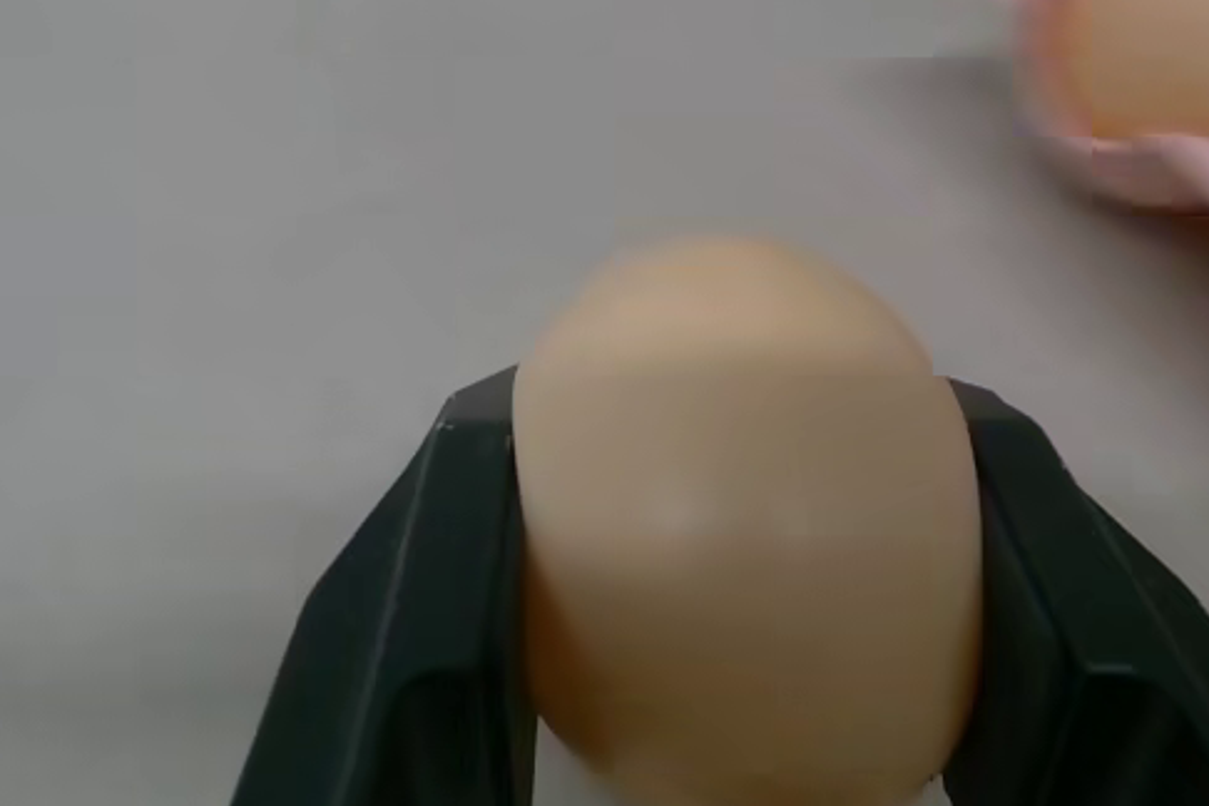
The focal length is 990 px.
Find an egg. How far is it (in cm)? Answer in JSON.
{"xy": [745, 458], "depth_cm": 6.6}
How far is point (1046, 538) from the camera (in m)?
0.067
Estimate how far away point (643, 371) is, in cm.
7.0
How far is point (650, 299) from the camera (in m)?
0.074
